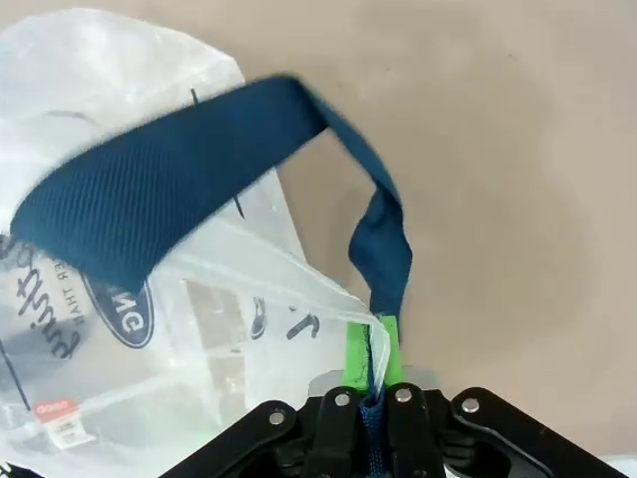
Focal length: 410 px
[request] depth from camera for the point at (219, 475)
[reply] 7.8cm
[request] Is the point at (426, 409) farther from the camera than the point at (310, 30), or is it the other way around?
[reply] The point at (310, 30)
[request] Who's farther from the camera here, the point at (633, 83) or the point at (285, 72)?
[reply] The point at (285, 72)
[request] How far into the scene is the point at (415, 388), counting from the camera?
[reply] 10.4cm
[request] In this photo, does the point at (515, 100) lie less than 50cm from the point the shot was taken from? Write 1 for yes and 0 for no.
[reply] 1
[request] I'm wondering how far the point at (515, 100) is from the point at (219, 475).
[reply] 28.0cm
